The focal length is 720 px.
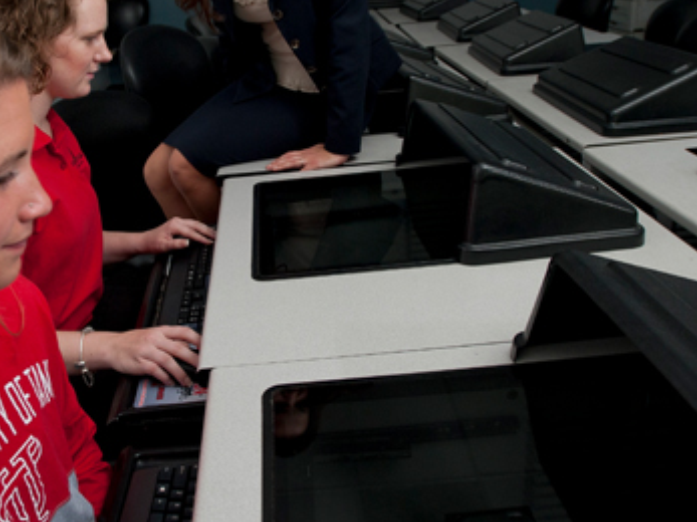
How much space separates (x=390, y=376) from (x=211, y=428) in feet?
0.71

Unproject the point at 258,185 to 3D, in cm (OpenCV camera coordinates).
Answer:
(-20, -16, 151)

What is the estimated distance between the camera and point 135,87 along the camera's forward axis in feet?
7.96

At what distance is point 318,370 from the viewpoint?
2.86 feet

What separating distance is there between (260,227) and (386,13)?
3.16 metres

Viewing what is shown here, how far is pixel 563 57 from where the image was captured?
7.92ft

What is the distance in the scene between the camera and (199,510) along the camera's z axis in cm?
68

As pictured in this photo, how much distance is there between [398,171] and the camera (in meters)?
1.44

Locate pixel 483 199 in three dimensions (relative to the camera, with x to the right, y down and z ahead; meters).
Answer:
(0.19, -0.09, 1.08)

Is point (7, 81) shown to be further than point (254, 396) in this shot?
No

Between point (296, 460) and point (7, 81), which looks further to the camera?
point (296, 460)

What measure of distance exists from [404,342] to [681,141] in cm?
99

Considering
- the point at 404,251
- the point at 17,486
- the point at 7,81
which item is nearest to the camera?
the point at 7,81

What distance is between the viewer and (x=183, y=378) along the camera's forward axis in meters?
0.98

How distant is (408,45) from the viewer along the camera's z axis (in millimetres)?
2755

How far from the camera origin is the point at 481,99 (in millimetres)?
1847

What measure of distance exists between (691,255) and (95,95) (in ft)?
6.02

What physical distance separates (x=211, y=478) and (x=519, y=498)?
1.08ft

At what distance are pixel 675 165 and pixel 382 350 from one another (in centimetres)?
86

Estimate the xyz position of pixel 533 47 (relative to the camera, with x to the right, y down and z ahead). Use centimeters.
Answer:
(60, -70, 236)

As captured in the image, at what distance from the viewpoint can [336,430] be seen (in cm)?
83

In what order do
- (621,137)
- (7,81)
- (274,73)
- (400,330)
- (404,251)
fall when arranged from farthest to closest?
(274,73) → (621,137) → (404,251) → (400,330) → (7,81)

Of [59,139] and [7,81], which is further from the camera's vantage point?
[59,139]
